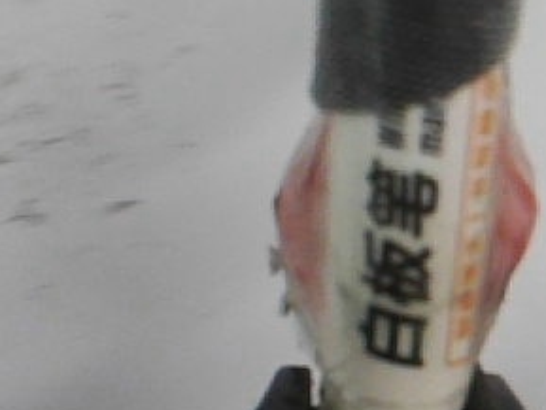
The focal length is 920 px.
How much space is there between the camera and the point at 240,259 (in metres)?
0.236

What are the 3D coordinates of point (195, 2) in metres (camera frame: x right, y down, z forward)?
(-0.015, -0.040, 0.189)

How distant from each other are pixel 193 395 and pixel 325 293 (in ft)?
0.590

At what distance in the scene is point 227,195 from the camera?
0.730ft

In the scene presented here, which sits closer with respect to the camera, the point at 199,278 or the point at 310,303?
the point at 310,303

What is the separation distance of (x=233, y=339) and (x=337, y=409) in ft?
0.510

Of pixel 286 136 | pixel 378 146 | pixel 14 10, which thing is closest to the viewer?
pixel 378 146

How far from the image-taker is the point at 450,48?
76 millimetres

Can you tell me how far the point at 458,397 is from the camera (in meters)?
0.098

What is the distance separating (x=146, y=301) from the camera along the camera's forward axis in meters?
0.239

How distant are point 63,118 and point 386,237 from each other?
129 millimetres

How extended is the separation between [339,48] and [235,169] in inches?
5.47

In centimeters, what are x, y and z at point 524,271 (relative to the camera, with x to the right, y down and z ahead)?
(7.2, 1.9, 26.1)

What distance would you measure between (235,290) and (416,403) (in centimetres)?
14.9

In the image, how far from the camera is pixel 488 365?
0.288 meters

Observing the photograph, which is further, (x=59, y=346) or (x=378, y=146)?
(x=59, y=346)

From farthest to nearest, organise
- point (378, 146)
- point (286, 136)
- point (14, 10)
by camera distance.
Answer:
point (286, 136)
point (14, 10)
point (378, 146)

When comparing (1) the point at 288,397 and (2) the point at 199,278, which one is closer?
(1) the point at 288,397

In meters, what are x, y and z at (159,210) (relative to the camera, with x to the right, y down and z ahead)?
(-0.026, 0.001, 0.221)

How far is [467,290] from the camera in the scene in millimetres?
90

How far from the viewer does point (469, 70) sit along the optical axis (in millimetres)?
77

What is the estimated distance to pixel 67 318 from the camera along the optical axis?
23.7 cm
